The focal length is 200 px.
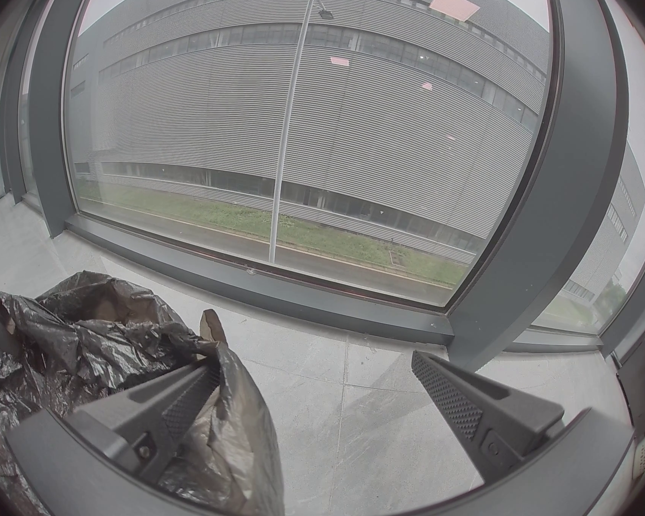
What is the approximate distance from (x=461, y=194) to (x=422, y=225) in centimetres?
9.8

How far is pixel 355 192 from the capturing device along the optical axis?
0.351 metres

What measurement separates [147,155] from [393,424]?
777mm

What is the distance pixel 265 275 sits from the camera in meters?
0.434

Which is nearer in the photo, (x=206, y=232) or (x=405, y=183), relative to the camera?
(x=405, y=183)

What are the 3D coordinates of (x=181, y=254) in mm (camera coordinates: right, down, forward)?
(-354, -9, 424)

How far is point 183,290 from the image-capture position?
0.394 metres

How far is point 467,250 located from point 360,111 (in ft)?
1.167

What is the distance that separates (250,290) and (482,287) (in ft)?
1.624

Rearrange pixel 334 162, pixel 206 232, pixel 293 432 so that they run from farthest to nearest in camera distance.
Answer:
1. pixel 206 232
2. pixel 334 162
3. pixel 293 432

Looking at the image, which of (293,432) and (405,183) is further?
(405,183)

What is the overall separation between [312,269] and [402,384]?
310 mm

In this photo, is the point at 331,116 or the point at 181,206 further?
the point at 181,206

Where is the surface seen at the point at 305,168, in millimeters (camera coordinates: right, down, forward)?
(-30, -165, 339)

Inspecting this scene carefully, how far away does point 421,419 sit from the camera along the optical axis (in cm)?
27.4

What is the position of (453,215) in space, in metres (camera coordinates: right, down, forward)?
(0.262, -0.083, 0.344)

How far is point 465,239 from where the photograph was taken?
0.365m

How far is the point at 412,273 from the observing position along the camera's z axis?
1.401ft

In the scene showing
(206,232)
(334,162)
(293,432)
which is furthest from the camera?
(206,232)

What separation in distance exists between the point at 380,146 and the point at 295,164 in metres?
0.156

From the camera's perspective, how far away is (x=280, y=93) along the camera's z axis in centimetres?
27.2

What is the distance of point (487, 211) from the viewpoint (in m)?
0.326

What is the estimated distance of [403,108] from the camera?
10.30 inches
